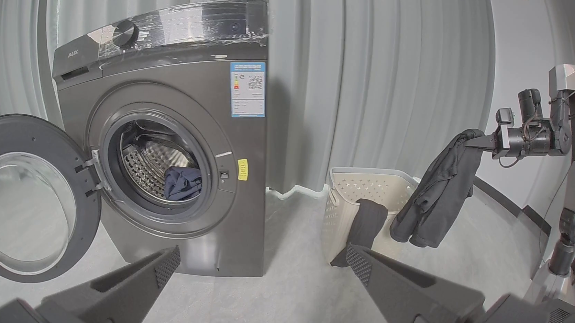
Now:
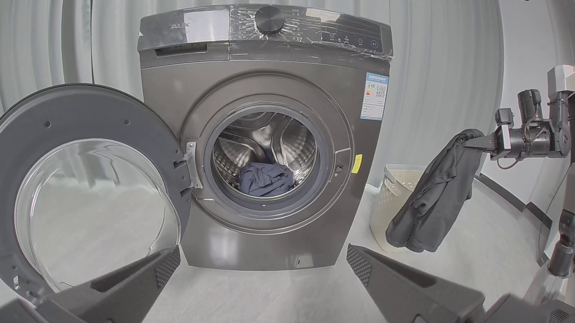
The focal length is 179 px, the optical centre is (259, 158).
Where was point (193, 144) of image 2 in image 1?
[96, 151]
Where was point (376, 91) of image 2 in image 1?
[247, 82]
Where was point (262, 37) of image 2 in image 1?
[120, 51]
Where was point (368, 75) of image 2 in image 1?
[233, 65]
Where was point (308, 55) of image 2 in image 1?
[161, 58]
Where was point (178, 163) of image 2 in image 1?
[80, 168]
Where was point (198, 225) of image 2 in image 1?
[118, 224]
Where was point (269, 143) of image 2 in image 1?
hidden
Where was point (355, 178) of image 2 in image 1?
[247, 184]
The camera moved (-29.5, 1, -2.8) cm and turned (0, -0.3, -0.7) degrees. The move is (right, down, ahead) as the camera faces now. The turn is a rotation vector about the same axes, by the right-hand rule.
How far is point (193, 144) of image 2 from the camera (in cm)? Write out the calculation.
Match in image 1: (96, 151)
Lens distortion: too large to triangulate
Estimated depth ~ 42.5 cm
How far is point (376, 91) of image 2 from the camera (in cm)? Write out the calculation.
Match in image 1: (247, 82)
Lens distortion: too large to triangulate
Estimated depth ~ 36.3 cm
